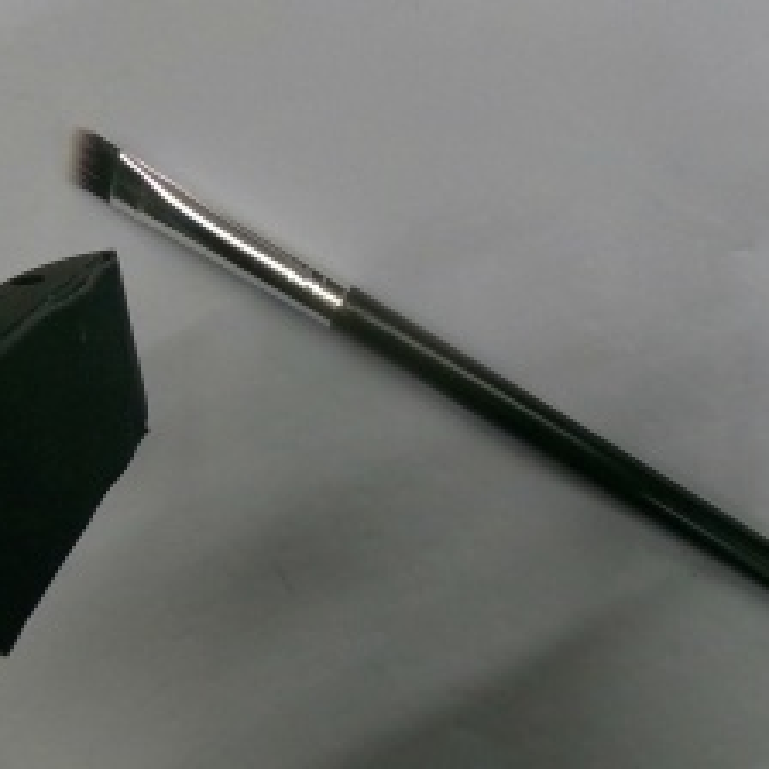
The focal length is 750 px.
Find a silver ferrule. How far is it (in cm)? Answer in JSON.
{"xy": [145, 193], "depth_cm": 11.7}
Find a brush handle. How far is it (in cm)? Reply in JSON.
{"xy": [365, 317], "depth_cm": 11.8}
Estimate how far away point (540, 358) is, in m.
0.120
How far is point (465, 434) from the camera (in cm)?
12.0
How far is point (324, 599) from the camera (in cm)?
11.9
